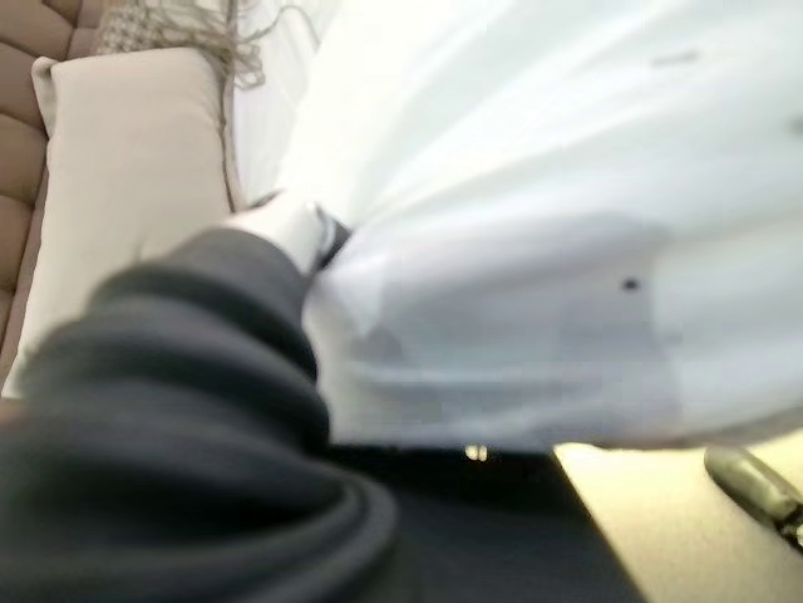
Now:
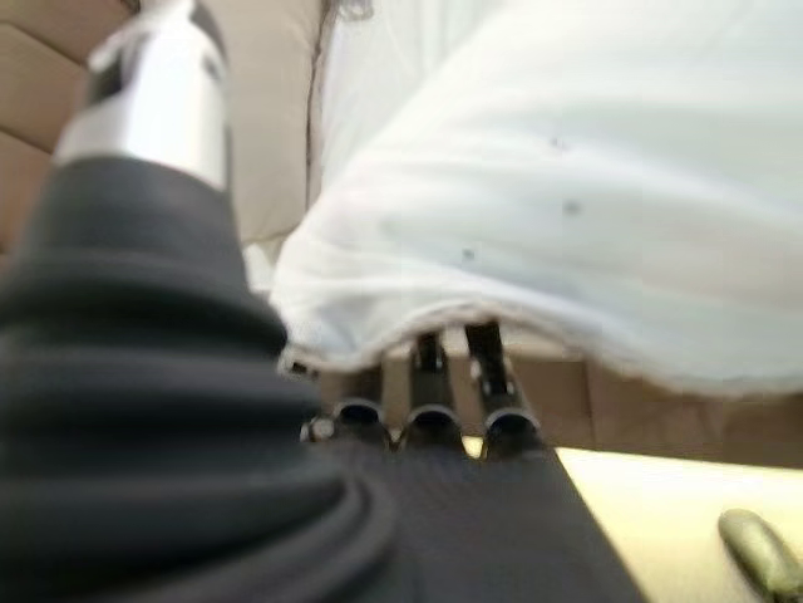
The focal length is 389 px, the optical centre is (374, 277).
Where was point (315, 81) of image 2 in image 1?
[227, 150]
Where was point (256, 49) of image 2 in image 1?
[162, 135]
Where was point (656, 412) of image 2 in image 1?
hidden
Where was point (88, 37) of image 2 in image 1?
out of view
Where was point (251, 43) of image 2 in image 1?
[156, 130]
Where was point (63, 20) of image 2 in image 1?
out of view
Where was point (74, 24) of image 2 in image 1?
out of view
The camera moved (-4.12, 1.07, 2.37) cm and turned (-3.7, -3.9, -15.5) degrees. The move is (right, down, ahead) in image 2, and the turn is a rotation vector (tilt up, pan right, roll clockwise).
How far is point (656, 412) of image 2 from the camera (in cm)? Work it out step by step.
Same point in image 1: hidden, so can't triangulate
Depth by eye: about 47.0 cm
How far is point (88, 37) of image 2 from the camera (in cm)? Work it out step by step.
Same point in image 1: out of view, so can't triangulate
Depth by eye: about 77.3 cm
